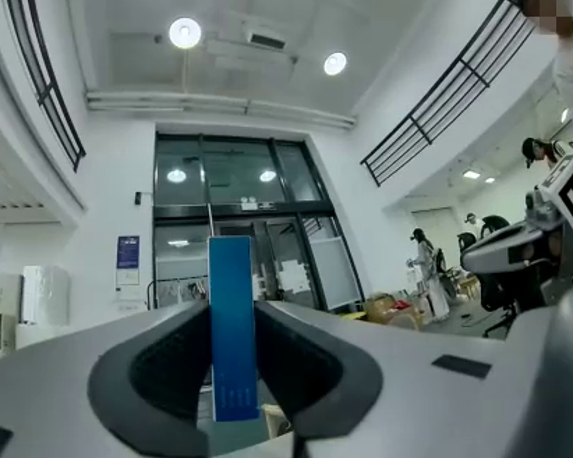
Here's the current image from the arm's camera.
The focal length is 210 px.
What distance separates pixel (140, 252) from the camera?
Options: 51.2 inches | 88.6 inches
88.6 inches

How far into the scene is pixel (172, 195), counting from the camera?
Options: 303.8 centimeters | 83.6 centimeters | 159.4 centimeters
303.8 centimeters

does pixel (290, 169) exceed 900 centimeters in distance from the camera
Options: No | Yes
No

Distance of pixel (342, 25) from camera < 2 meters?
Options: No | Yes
No

